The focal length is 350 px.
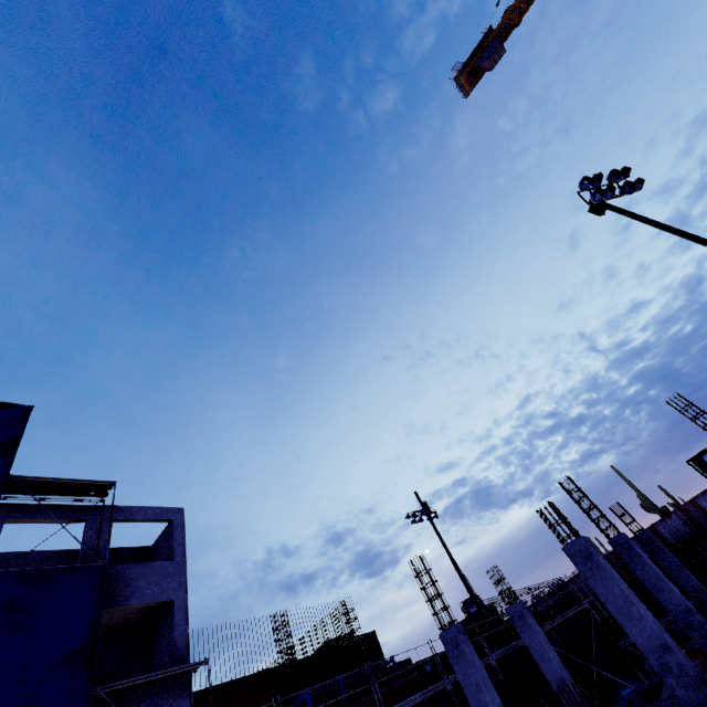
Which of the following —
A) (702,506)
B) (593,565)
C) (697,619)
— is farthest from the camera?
(702,506)

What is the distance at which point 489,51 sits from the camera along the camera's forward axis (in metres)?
43.0

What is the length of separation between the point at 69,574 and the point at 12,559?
22.8ft

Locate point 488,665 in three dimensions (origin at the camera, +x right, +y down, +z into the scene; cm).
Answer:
(727, 1677, 1900)

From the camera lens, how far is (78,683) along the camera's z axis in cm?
1167

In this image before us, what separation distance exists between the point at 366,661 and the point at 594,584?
1674 centimetres

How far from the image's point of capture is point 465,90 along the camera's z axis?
4631 cm

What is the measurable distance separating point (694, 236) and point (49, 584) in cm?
2742

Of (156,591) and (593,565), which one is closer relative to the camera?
(593,565)

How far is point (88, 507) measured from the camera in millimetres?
17328

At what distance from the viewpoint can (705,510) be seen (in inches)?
1174

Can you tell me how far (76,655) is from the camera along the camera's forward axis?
39.7 feet

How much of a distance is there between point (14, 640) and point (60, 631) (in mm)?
1183

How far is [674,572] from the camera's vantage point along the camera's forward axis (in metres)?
14.9

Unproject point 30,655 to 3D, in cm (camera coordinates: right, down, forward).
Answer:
(-1048, 980, 1146)

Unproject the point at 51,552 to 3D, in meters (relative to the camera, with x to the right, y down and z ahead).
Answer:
(-15.68, 10.35, 18.34)

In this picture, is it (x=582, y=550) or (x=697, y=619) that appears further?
(x=697, y=619)

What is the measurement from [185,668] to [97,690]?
2.90 m

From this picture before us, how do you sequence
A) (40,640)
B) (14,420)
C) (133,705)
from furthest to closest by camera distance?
(14,420) > (133,705) > (40,640)

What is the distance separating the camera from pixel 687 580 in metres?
14.6

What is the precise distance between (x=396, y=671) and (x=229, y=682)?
806cm

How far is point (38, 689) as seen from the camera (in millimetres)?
11039
